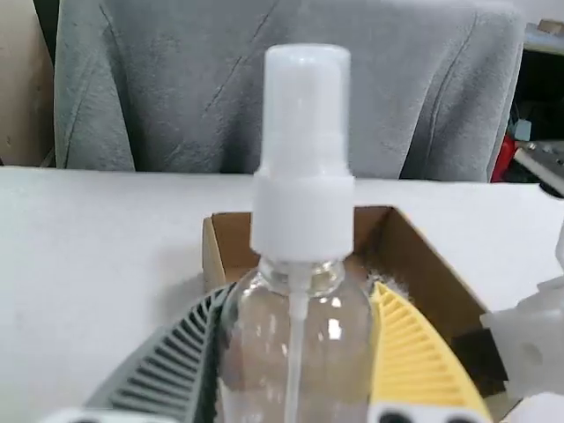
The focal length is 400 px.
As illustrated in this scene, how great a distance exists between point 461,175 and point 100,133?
43.8 cm

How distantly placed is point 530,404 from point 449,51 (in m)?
0.35

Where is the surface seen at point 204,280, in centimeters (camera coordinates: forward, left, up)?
(31.9, 6.3, -5.5)

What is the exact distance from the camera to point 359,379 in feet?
0.30

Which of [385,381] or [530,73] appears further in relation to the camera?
[530,73]

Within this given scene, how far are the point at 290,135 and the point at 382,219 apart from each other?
28.4cm

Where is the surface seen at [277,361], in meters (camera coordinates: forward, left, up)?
(0.089, 0.001, -0.033)

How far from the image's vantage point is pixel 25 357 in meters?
0.25

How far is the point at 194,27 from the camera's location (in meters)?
0.38

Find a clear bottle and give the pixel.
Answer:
(295, 353)

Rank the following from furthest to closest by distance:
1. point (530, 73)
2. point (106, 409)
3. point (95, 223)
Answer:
point (530, 73), point (95, 223), point (106, 409)

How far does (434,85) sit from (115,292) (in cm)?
39.4

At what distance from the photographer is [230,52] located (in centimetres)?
39.0

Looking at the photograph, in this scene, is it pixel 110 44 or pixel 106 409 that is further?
pixel 110 44

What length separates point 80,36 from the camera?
37.6 cm

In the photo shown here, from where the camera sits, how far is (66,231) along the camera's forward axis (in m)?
0.36

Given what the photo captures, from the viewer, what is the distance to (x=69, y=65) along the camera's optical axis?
1.279 feet

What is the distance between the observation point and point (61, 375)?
0.24m
